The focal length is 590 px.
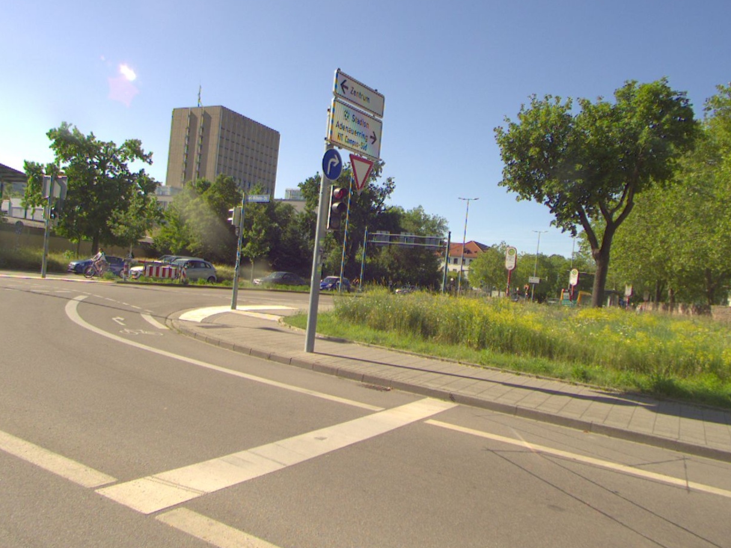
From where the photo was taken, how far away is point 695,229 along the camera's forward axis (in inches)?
1648

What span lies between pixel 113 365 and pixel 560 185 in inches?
805

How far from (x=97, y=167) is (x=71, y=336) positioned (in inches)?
1878

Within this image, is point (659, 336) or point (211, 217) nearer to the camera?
point (659, 336)

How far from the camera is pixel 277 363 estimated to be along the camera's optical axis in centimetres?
1070

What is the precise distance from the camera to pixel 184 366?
29.6ft

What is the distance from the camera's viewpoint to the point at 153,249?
71492 mm

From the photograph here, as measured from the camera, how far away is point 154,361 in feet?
30.1

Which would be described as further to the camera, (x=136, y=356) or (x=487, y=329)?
(x=487, y=329)

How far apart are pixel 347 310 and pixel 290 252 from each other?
6310 centimetres

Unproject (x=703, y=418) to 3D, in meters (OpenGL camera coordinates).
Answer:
(5.10, -2.12, -9.31)

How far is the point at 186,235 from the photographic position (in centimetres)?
6191

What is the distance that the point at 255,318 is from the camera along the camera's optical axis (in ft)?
54.8

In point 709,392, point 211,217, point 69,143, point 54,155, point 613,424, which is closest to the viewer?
point 613,424

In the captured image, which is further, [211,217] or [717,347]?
[211,217]

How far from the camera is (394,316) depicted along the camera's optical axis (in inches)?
583

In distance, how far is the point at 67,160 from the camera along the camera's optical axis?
50.9 metres

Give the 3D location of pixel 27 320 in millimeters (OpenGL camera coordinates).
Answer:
(-6904, -914, -11671)

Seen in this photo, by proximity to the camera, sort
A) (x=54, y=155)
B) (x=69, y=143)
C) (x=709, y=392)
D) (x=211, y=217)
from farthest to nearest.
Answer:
(x=211, y=217)
(x=54, y=155)
(x=69, y=143)
(x=709, y=392)

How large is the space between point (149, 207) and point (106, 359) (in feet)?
170

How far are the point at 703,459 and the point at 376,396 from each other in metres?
4.13

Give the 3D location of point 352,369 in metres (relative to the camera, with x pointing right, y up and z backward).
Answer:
(-0.23, -1.60, -10.27)

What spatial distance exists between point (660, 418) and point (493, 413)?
2.59m
